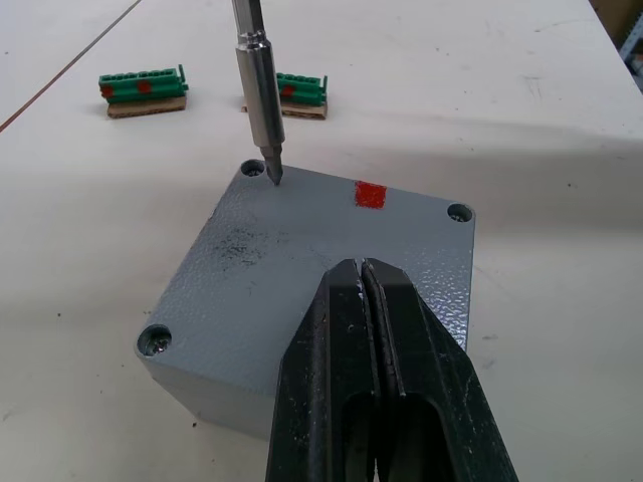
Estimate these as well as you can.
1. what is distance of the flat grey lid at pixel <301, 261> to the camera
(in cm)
10.6 cm
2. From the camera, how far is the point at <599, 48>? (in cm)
30.7 cm
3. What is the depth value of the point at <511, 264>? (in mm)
173 mm
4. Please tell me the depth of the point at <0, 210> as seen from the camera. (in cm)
17.6 cm
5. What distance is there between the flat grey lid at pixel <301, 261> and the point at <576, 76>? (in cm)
28.3 cm
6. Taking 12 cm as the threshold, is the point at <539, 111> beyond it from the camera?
yes
